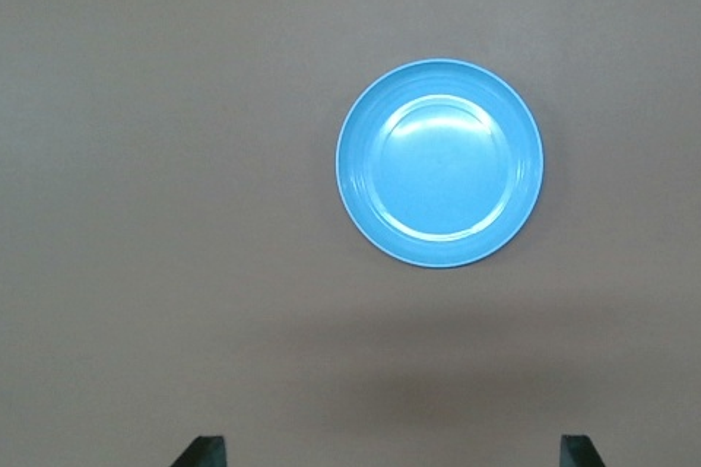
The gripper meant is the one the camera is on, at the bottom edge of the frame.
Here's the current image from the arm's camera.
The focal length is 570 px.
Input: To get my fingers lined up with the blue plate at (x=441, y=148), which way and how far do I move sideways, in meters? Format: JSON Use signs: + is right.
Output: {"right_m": 0.020}
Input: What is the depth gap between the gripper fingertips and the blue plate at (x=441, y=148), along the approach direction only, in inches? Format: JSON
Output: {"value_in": 15.8}
